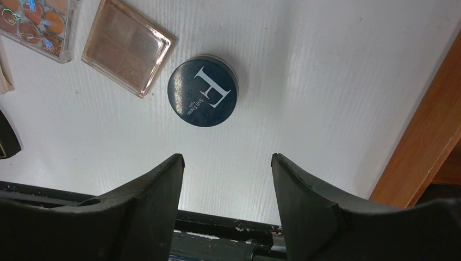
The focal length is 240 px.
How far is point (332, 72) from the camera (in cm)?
21.3
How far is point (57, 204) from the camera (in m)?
0.34
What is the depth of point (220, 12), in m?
0.20
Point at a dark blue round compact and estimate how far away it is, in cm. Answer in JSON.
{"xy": [203, 89], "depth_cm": 20.8}
